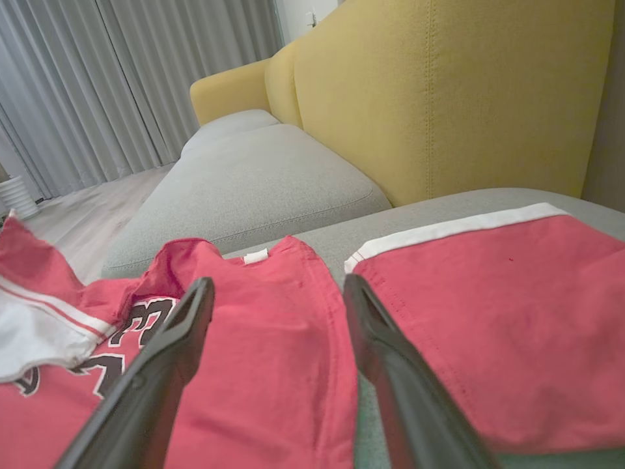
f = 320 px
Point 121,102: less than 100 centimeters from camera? no
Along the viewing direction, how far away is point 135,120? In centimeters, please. I'd say 314.5 centimeters.
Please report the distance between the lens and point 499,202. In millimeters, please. 393 millimeters from the camera.
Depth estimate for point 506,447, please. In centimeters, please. Depth: 13.4 centimeters.
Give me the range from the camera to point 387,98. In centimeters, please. Somewhere near 57.1 centimeters.
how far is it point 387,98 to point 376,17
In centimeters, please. Straight line: 12.8 centimeters.
